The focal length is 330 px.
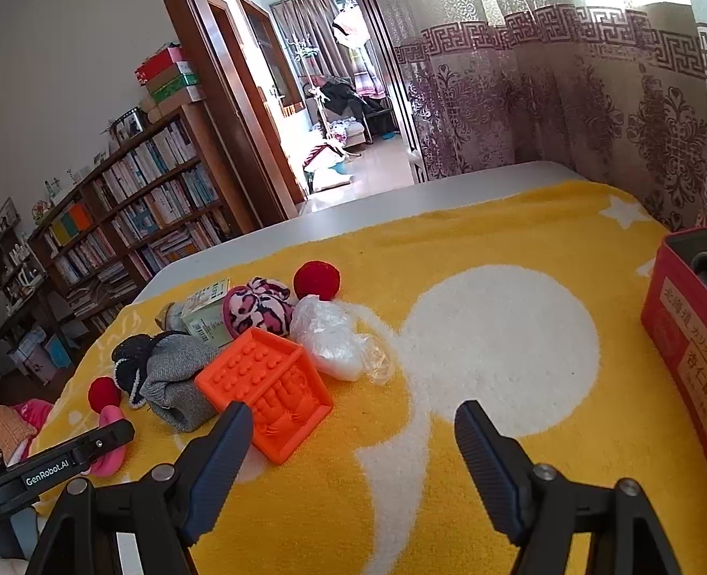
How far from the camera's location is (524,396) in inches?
6.01

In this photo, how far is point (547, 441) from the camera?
0.126 meters

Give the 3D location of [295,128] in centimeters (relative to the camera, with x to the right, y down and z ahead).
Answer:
(-63.1, -176.6, 328.3)

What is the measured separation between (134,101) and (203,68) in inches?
15.82

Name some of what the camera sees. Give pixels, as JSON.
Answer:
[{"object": "red box", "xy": [700, 380]}, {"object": "yellow towel", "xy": [466, 487]}]

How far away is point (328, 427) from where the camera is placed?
17.9 centimetres

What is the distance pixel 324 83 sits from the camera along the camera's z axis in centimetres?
374.6

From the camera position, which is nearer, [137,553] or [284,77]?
[137,553]

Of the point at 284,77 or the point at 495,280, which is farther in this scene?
the point at 284,77

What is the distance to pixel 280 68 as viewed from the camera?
3.505 metres

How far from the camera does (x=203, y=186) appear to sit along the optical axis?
1430 mm

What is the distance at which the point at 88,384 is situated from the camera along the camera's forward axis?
12.49 inches

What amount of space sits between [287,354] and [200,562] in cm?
13.5

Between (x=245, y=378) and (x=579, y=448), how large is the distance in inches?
6.95

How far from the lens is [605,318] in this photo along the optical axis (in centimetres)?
17.1

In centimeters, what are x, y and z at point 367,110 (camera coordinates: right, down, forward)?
(18.4, -236.6, 392.7)

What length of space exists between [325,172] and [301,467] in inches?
124.54

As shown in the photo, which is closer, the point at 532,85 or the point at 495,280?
the point at 495,280
